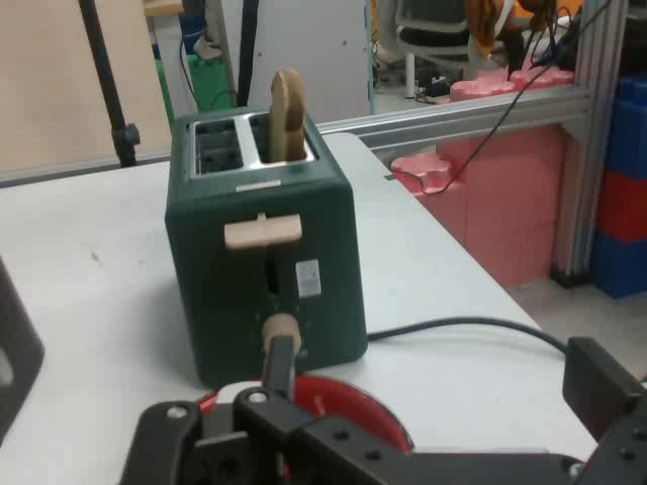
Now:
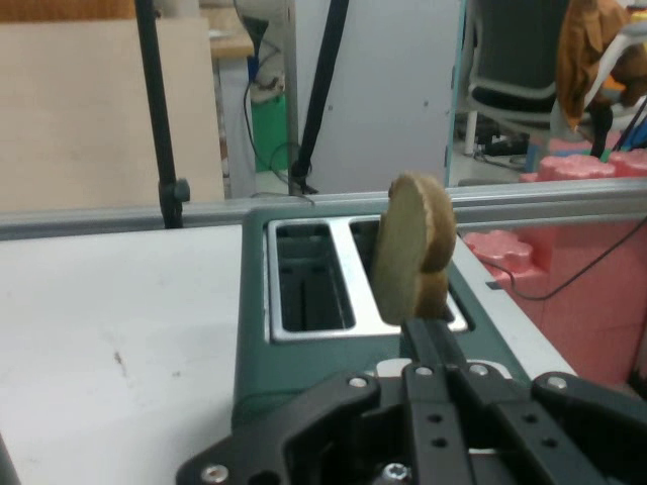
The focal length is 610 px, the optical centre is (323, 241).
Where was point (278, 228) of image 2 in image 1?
[197, 126]
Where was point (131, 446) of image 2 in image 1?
[111, 305]
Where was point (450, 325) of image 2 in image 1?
[304, 160]
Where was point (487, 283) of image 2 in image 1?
[385, 176]
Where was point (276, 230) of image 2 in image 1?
[196, 127]
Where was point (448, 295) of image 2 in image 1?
[305, 143]
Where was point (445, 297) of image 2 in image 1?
[303, 145]
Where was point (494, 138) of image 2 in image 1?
[434, 80]
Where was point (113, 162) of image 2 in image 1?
[69, 120]
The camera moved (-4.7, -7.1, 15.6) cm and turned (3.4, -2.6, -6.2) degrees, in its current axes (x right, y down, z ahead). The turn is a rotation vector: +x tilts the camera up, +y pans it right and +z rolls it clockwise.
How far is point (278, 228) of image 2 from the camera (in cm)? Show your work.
In image 1: (197, 126)
Lens distortion: small
Corrected for the turn = (197, 126) rotated by (-3.4, 2.6, 6.2) degrees = (238, 153)
Disparity in y = 153 − 228 = -75 px
Pixels from centre = 153 − 241 = -88 px
Depth = (focal length × move down − pixels from centre × move ahead) ÷ disparity = (610 × (-7.1) − (-88) × 15.6) ÷ (-75) = (-4331 − (-1372.8)) ÷ (-75) = -2958.2 ÷ (-75) = 39.4 cm
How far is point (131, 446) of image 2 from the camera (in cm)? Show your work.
In image 1: (111, 305)
Lens distortion: small
Corrected for the turn = (111, 305) rotated by (-3.4, 2.6, 6.2) degrees = (133, 319)
Disparity in y = 319 − 446 = -127 px
Pixels from centre = 319 − 241 = 78 px
Depth = (focal length × move down − pixels from centre × move ahead) ÷ disparity = (610 × (-7.1) − 78 × 15.6) ÷ (-127) = (-4331 − 1216.8) ÷ (-127) = -5547.8 ÷ (-127) = 43.7 cm
